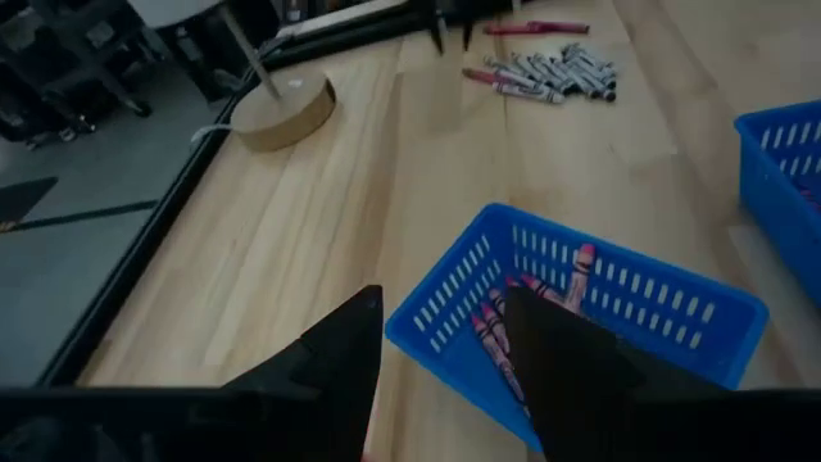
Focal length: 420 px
<question>I need to line up with the blue tray at pixel (690, 320). How far sideways, in inches? No need to be exact. Count right as positive.</question>
<answer>+5</answer>
<question>Determine if the end effector, advanced 9 inches along its pointing direction, would still be short of the crayon at pixel (491, 318). Write 1 for yes and 0 for no.</question>
<answer>0</answer>
<question>How far do you have to raise or lower the gripper, in its own frame, to point straight at the blue tray at pixel (690, 320), in inches? No need to be exact. Use signs: + is down.</question>
<answer>+2</answer>
<question>How far is the blue tray at pixel (690, 320) beyond where the jaws currently end, along the gripper axis, in inches? No need to be exact.</question>
<answer>4</answer>
